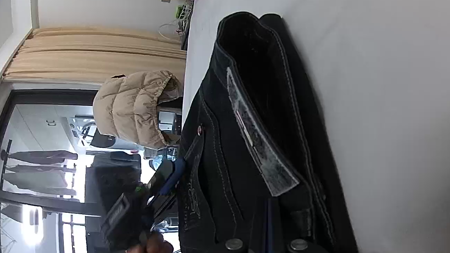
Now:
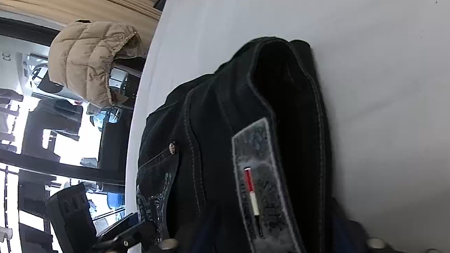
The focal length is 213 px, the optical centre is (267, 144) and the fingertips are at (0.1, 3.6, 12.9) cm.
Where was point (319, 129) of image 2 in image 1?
[283, 60]
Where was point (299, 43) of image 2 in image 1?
[269, 16]
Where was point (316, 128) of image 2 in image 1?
[281, 61]
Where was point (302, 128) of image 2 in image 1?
[275, 66]
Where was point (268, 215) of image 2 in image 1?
[256, 141]
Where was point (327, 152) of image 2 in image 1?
[295, 75]
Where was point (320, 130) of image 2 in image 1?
[284, 61]
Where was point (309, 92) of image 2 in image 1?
[273, 39]
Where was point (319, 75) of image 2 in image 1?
[291, 32]
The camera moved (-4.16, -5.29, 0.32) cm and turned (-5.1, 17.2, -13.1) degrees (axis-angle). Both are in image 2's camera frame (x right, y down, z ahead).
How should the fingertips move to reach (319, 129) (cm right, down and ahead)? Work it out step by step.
In image 1: (283, 60)
Lens distortion: small
Without the rotation = (283, 60) rotated by (5.1, -17.2, 13.1) degrees = (240, 35)
Disparity in y = 35 − 129 = -94 px
Pixels from centre = 35 − 144 = -109 px
Depth = (focal length × move down − pixels from centre × move ahead) / disparity = (213 × (-5.29) − (-109) × 0.32) / (-94) = (-1126.77 − (-34.88)) / (-94) = -1091.89 / (-94) = 11.6 cm
Right of the camera = (x − centre x) × depth / focal length = (319 − 267) × 11.6 / 213 = 2.8 cm
Down from the camera = (y − centre y) × depth / focal length = (129 − 144) × 11.6 / 213 = -0.8 cm
From the fingertips = (right, down, depth) − fingertips = (2.8, -0.8, 11.6) − (0.1, 3.6, 12.9) = (2.7, -4.4, -1.3) cm
If I closed now, would that point be between the fingertips? no
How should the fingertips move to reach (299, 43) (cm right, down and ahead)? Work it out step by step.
In image 1: (269, 16)
Lens distortion: significant, but it mostly cancels in the depth
Without the rotation = (269, 16) rotated by (5.1, -17.2, 13.1) degrees = (237, -18)
Disparity in x = 237 − 299 = -62 px
Pixels from centre = 237 − 267 = -30 px
Depth = (focal length × move right − pixels from centre × move ahead) / disparity = (213 × (-4.16) − (-30) × 0.32) / (-62) = (-886.08 − (-9.6)) / (-62) = -876.48 / (-62) = 14.1 cm
Right of the camera ≈ 2.3 cm
Down from the camera ≈ -7.3 cm
From the fingertips = (right, down, depth) − fingertips = (2.3, -7.3, 14.1) − (0.1, 3.6, 12.9) = (2.2, -10.9, 1.2) cm
If I closed now, would that point be between the fingertips? no
